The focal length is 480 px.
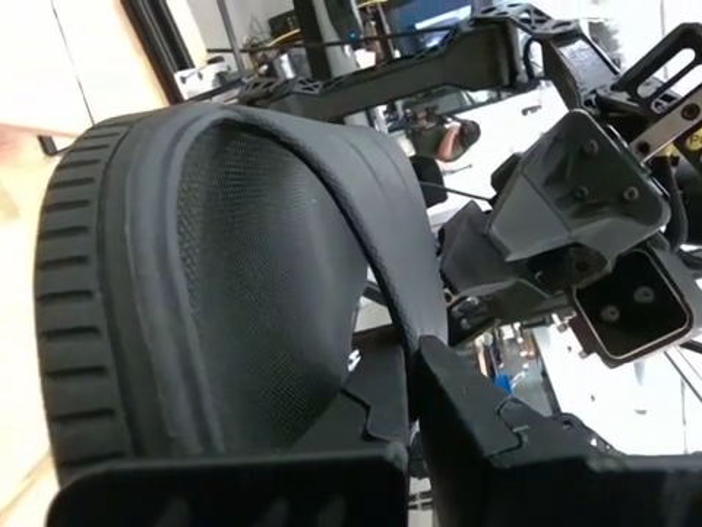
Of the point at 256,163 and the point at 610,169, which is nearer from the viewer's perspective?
the point at 256,163

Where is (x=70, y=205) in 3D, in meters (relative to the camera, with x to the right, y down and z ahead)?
(-0.050, -0.010, 0.085)

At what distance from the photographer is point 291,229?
0.136 meters

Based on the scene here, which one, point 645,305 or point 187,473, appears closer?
point 187,473

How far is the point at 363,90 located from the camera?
0.567m

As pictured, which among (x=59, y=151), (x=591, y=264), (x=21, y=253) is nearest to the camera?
(x=591, y=264)

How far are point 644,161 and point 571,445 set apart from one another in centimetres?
17.7

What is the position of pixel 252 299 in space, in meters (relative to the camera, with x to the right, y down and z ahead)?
(-0.024, 0.009, 0.118)

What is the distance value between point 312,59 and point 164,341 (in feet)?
3.013

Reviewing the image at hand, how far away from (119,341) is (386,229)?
0.204 ft

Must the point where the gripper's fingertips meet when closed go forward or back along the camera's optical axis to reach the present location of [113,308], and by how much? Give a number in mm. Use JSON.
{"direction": "back", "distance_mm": 31}

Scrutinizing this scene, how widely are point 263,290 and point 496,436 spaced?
0.247ft

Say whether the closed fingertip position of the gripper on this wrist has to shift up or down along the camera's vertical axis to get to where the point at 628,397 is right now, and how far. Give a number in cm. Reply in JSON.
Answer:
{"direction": "down", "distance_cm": 106.7}

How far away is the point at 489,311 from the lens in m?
0.240

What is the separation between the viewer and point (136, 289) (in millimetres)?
80

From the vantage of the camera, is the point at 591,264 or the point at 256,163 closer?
the point at 256,163

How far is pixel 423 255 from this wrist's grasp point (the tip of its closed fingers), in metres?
0.034

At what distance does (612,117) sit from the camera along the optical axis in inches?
7.91

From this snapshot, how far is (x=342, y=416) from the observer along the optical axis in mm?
67

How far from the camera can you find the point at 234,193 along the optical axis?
0.115 meters

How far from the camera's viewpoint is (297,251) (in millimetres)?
137

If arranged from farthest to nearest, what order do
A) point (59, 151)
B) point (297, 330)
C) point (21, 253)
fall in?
point (59, 151) > point (21, 253) > point (297, 330)

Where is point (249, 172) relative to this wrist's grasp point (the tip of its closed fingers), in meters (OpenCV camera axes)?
(-0.039, -0.043, 0.011)

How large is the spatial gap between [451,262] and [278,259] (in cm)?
8.6

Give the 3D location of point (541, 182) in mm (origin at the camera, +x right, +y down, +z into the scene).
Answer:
(77, -33, 188)

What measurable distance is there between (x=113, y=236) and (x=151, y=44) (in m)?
0.594

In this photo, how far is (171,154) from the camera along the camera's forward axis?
9.5 cm
